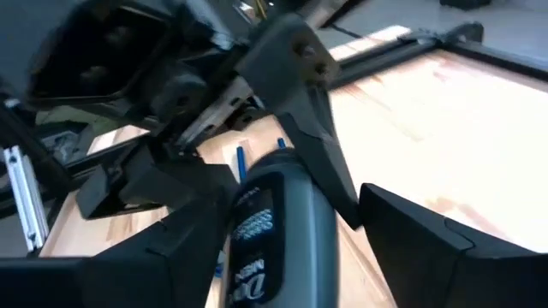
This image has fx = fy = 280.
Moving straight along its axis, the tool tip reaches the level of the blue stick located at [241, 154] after 29.7 cm.
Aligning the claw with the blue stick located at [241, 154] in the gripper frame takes 5.8 cm to the left and 9.5 cm down.
